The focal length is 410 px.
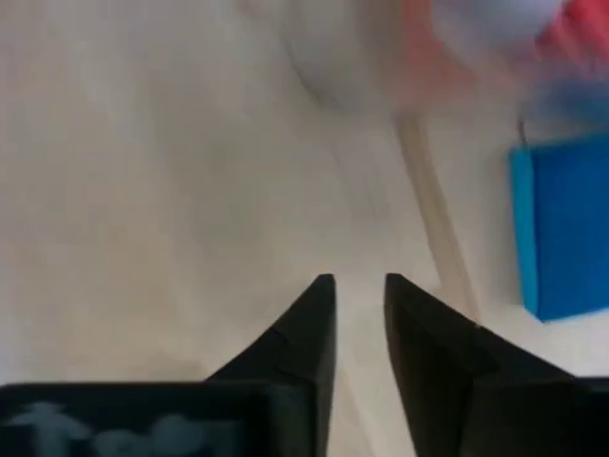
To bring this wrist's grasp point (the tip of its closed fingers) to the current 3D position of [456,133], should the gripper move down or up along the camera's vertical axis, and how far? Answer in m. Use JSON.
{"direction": "up", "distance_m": 0.052}

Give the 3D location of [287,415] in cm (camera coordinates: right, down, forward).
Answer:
(-0.2, 1.9, 4.1)

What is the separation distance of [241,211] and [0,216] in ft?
0.237

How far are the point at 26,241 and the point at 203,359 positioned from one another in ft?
0.218

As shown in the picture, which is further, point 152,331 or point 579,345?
point 579,345

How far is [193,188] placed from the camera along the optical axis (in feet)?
0.443

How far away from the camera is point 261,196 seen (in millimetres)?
137

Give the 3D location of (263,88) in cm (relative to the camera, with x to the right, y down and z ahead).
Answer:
(-1.3, -4.5, 13.4)

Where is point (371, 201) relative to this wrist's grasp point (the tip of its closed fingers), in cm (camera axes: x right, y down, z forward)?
(0.6, -2.8, 3.3)

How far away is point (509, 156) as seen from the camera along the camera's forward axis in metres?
0.145

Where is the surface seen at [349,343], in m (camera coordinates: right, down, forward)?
(0.016, 0.041, 0.148)

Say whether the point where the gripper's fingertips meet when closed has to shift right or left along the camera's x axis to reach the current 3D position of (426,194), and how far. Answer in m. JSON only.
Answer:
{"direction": "right", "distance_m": 0.026}

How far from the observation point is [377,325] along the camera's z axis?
0.486 ft

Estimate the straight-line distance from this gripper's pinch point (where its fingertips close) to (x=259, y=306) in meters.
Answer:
0.047

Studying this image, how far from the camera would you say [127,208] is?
0.133 meters

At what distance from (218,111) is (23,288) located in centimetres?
8.2

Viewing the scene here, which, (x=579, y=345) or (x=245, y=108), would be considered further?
(x=579, y=345)

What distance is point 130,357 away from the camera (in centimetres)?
13.9

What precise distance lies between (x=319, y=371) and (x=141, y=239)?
9.1 cm

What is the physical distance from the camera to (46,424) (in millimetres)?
37

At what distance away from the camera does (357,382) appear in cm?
15.0

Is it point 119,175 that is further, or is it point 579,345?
point 579,345

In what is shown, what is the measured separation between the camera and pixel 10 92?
12.6 cm

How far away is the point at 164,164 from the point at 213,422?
4.32 inches

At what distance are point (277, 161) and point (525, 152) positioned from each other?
90 millimetres
